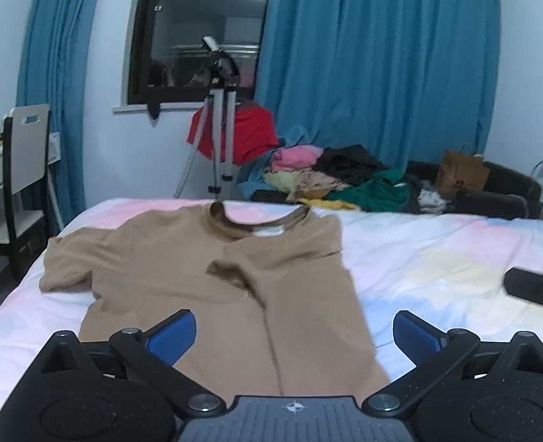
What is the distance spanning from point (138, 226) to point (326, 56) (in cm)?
145.4

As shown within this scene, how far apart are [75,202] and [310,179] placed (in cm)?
147.1

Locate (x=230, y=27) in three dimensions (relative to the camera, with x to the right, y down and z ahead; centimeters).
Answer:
(-27.0, -115.9, 157.2)

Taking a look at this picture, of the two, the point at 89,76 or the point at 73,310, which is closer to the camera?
the point at 73,310

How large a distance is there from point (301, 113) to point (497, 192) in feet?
4.189

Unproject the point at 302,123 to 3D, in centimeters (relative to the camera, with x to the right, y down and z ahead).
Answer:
(16.5, -53.9, 163.5)

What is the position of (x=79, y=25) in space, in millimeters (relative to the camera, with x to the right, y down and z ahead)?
(-1185, -1185, 1290)

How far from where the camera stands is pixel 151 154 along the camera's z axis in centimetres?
169.4

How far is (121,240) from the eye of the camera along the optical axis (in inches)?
18.27

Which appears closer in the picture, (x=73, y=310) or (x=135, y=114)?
(x=73, y=310)

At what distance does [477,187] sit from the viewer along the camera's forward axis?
1.539m

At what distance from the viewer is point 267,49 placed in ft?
4.716

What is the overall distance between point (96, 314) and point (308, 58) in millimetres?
1600

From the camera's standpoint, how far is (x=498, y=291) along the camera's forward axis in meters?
0.451

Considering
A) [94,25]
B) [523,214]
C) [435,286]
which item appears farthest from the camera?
[94,25]

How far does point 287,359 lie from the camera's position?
29.8cm

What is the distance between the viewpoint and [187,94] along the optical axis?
164.4cm

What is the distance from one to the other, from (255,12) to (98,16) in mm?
991

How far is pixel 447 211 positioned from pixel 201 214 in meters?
1.305

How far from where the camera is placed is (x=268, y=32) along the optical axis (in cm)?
140.6

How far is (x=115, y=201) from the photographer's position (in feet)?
2.095

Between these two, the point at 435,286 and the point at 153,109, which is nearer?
the point at 435,286

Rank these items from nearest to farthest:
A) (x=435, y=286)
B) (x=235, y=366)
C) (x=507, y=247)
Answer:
(x=235, y=366) < (x=435, y=286) < (x=507, y=247)
